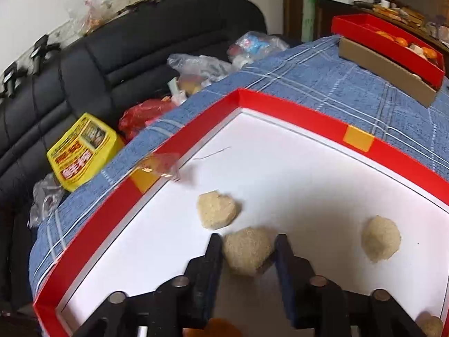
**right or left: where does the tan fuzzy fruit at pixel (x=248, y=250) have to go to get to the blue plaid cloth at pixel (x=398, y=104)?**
right

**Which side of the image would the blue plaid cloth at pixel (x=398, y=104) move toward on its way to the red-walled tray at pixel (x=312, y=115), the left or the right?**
left

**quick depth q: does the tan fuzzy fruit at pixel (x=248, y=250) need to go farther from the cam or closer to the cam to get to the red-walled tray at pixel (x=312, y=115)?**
farther

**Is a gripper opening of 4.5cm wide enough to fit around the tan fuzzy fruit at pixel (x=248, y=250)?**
yes

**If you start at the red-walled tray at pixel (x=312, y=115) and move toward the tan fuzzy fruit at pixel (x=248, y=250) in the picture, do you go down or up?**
down

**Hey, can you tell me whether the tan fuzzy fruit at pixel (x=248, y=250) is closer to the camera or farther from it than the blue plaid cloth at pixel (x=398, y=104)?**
closer

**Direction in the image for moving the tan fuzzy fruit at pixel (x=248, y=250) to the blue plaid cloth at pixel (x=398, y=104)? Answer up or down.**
up

